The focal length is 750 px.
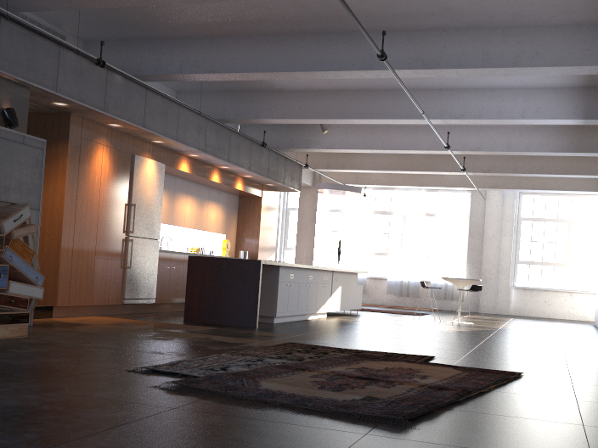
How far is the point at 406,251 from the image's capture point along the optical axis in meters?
23.7

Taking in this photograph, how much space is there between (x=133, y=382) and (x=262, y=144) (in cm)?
1023

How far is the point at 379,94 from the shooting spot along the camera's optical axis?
12.7 metres

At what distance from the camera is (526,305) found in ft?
74.3

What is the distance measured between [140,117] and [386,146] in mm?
6301

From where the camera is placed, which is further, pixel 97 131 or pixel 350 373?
pixel 97 131

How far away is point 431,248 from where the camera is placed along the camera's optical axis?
2366cm

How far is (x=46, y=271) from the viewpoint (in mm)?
9898

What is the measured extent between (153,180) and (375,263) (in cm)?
1327

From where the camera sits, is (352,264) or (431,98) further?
(352,264)

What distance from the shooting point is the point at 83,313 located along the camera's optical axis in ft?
34.4

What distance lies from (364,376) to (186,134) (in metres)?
7.12

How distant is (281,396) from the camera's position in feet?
15.4

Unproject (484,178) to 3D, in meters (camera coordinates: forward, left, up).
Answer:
(20.51, -5.04, 1.23)

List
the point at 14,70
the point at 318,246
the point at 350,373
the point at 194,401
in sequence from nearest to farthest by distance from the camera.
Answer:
the point at 194,401 → the point at 350,373 → the point at 14,70 → the point at 318,246

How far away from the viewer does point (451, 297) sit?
23058 mm

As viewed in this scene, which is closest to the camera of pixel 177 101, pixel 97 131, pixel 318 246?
pixel 97 131

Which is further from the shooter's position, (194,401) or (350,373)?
(350,373)

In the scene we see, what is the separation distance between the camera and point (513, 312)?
74.7 feet

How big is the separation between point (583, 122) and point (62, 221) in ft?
26.0

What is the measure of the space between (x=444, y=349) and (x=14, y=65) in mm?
5934

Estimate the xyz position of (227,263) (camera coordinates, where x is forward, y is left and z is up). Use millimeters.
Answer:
(10748, 1026, -568)

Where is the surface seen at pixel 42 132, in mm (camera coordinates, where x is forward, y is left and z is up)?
(10096, 3418, 1209)
